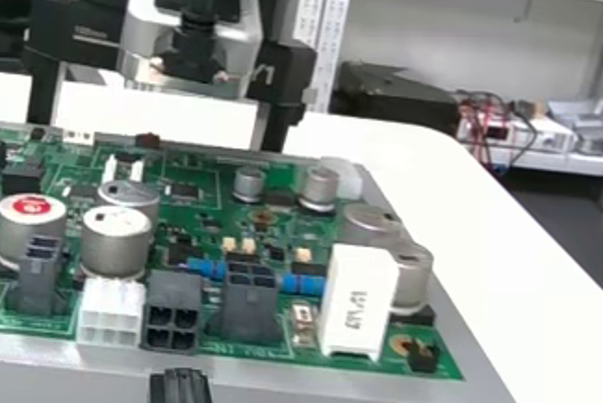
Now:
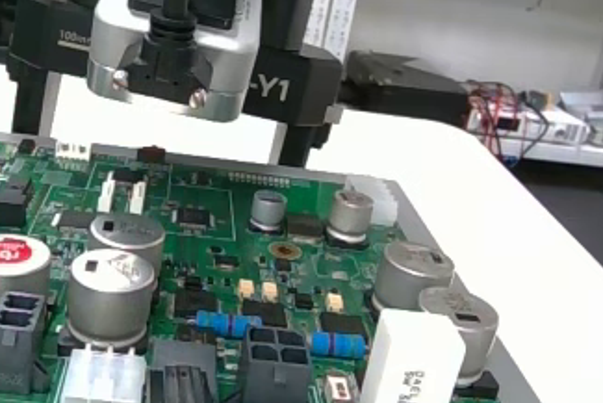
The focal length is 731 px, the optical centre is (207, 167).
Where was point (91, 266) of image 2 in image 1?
[100, 217]
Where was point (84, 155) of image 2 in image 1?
[88, 141]
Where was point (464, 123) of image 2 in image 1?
[454, 132]
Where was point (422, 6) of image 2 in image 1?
[411, 17]
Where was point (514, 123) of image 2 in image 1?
[503, 132]
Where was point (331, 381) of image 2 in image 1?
[295, 308]
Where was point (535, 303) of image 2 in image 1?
[507, 291]
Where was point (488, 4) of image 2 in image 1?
[477, 15]
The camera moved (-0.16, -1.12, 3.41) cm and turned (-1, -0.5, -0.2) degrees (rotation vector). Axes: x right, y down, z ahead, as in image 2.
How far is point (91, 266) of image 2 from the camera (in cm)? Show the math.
Match in image 1: (100, 217)
Lens distortion: small
Without the rotation = (100, 217) rotated by (1, 0.5, 0.2) degrees = (106, 204)
Disparity in y = 204 - 266 = -62 px
Pixels from centre = 204 - 167 = 37 px
Depth = (focal length * move down - pixels from centre * move ahead) / disparity = (731 * (-1.12) - 37 * 3.41) / (-62) = (-818.72 - 126.17) / (-62) = -944.89 / (-62) = 15.2 cm
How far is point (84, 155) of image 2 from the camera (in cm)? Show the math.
Match in image 1: (88, 141)
Lens distortion: small
Without the rotation = (88, 141) rotated by (1, 0.5, 0.2) degrees = (95, 128)
Disparity in y = 128 - 155 = -27 px
Pixels from centre = 128 - 167 = -39 px
Depth = (focal length * move down - pixels from centre * move ahead) / disparity = (731 * (-1.12) - (-39) * 3.41) / (-27) = (-818.72 - (-132.99)) / (-27) = -685.73 / (-27) = 25.4 cm
